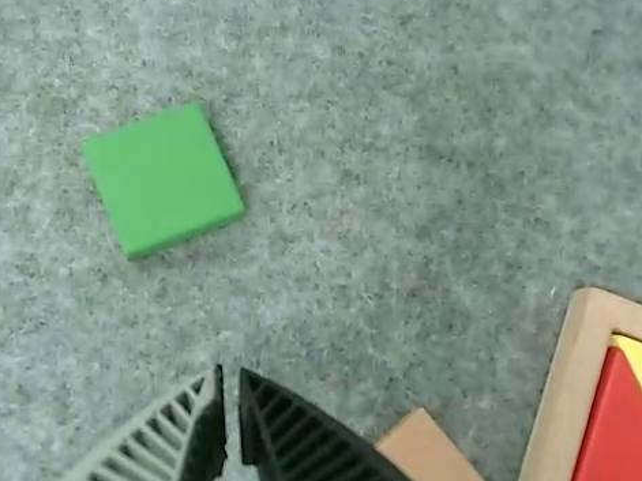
**Question:** Which direction on screen, down or up, brings the green square to the tan triangle?
**Answer:** down

**Question:** Going by the image alone, is the tan triangle on the right or the left of the green square?
**Answer:** right

**Question:** Would the green square be too wide for fingers opened to 50 millimetres? Yes or no?
**Answer:** No.

